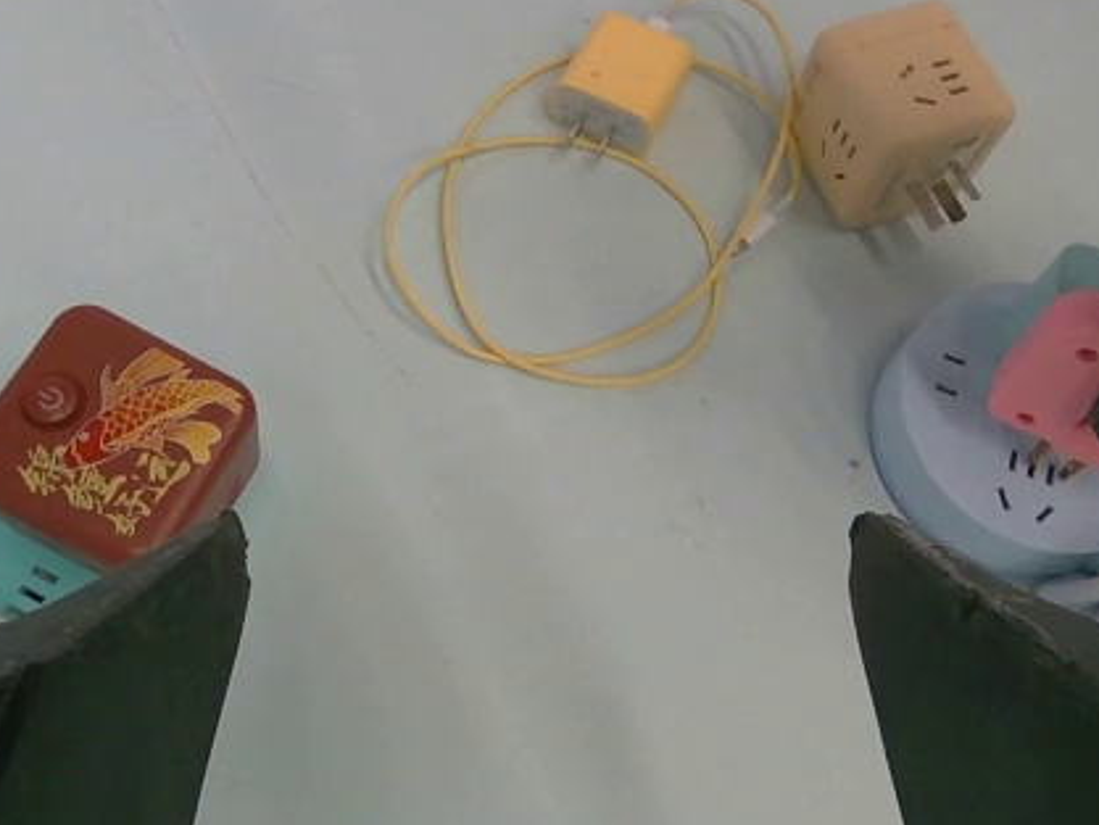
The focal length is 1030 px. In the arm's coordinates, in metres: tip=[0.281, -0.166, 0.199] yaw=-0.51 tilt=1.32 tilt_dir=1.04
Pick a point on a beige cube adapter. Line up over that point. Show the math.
Beige cube adapter: pixel (905, 125)
Spot straight below the gripper: (512, 735)
Gap right in the image ≈ 0.133 m
Gap up in the image ≈ 0.195 m
Image right, in the arm's axes = (cos(yaw), sin(yaw)) = (cos(-0.51), sin(-0.51)) = (0.873, -0.488)
Image up, in the arm's axes = (-sin(yaw), cos(yaw)) = (0.488, 0.873)
Move = gap right * image right + gap up * image up = 0.133 * (0.873, -0.488) + 0.195 * (0.488, 0.873) = (0.211, 0.105) m
Goal = tip + move = (0.281, -0.166) + (0.211, 0.105) = (0.492, -0.061) m
Distance to move = sqrt(0.211^2 + 0.105^2) = 0.236 m
Lined up to begin with (within 0.02 m)? 0.236 >= 0.02, so no
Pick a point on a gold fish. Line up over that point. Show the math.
Gold fish: pixel (109, 441)
Spot straight below the gripper: (512, 735)
Gap right in the image ≈ -0.103 m
Gap up in the image ≈ 0.057 m
Image right, in the arm's axes = (cos(yaw), sin(yaw)) = (cos(-0.51), sin(-0.51)) = (0.873, -0.488)
Image up, in the arm's axes = (-sin(yaw), cos(yaw)) = (0.488, 0.873)
Move = gap right * image right + gap up * image up = -0.103 * (0.873, -0.488) + 0.057 * (0.488, 0.873) = (-0.062, 0.100) m
Goal = tip + move = (0.281, -0.166) + (-0.062, 0.100) = (0.219, -0.066) m
Distance to move = sqrt((-0.062)^2 + 0.100^2) = 0.118 m
Lined up to begin with (within 0.02 m)? 0.118 >= 0.02, so no
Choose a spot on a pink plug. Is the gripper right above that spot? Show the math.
Pink plug: pixel (1081, 394)
Spot straight below the gripper: (512, 735)
Gap right in the image ≈ 0.159 m
Gap up in the image ≈ 0.082 m
Image right, in the arm's axes = (cos(yaw), sin(yaw)) = (cos(-0.51), sin(-0.51)) = (0.873, -0.488)
Image up, in the arm's axes = (-sin(yaw), cos(yaw)) = (0.488, 0.873)
Move = gap right * image right + gap up * image up = 0.159 * (0.873, -0.488) + 0.082 * (0.488, 0.873) = (0.179, -0.006) m
Goal = tip + move = (0.281, -0.166) + (0.179, -0.006) = (0.460, -0.172) m
Distance to move = sqrt(0.179^2 + (-0.006)^2) = 0.179 m
Lined up (within 0.02 m)? 0.179 >= 0.02, so no
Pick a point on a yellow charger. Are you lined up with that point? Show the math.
Yellow charger: pixel (625, 75)
Spot straight below the gripper: (512, 735)
Gap right in the image ≈ 0.040 m
Gap up in the image ≈ 0.238 m
Image right, in the arm's axes = (cos(yaw), sin(yaw)) = (cos(-0.51), sin(-0.51)) = (0.873, -0.488)
Image up, in the arm's axes = (-sin(yaw), cos(yaw)) = (0.488, 0.873)
Move = gap right * image right + gap up * image up = 0.040 * (0.873, -0.488) + 0.238 * (0.488, 0.873) = (0.151, 0.188) m
Goal = tip + move = (0.281, -0.166) + (0.151, 0.188) = (0.432, 0.022) m
Distance to move = sqrt(0.151^2 + 0.188^2) = 0.241 m
Lined up (within 0.02 m)? 0.241 >= 0.02, so no
